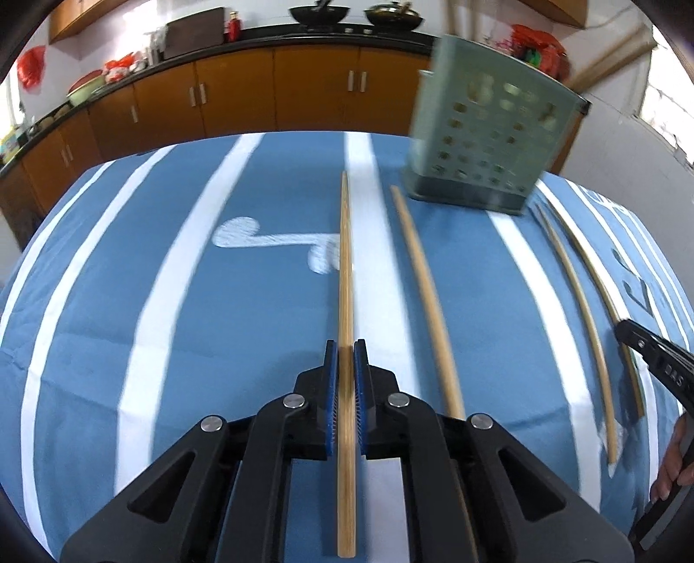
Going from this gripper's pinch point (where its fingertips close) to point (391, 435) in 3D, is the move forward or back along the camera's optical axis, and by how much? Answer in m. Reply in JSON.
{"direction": "back", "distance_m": 0.065}

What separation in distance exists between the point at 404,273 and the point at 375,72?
1.245 meters

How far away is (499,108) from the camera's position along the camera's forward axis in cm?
14.3

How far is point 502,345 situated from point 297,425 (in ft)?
0.419

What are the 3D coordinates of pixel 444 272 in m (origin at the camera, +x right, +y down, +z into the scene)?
(0.066, -0.006, 0.171)

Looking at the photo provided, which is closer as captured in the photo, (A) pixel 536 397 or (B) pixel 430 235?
(A) pixel 536 397

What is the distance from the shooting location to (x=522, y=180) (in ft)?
0.641

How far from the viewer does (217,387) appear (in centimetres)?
11.4

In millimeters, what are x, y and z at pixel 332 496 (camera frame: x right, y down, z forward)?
(-6, 93, 88)

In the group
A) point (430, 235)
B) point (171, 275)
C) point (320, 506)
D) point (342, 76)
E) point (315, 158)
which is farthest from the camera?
point (342, 76)

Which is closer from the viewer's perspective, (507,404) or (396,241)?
(507,404)

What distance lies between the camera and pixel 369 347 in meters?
0.135

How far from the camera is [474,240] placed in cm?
19.4

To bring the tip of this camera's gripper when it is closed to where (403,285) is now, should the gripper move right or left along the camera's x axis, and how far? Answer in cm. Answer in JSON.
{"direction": "right", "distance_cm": 3.5}

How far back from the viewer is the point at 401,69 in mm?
943

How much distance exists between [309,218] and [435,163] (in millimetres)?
109

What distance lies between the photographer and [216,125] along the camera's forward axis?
3.482 ft

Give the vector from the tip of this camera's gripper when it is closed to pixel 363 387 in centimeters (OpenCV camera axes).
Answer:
(0.6, 0.0, -4.7)

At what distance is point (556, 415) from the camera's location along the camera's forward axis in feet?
0.356

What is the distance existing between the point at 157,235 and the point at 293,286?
12.9 centimetres

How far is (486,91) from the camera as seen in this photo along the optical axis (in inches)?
5.25

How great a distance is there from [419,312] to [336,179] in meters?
0.145

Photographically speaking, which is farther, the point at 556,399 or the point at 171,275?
the point at 171,275

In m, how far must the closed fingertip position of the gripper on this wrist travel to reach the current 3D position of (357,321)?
0.019

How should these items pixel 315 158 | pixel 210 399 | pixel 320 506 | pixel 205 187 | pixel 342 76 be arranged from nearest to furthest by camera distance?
pixel 320 506, pixel 210 399, pixel 205 187, pixel 315 158, pixel 342 76

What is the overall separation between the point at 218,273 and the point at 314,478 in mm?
130

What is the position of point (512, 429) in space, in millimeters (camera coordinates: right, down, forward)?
(89, 79, 106)
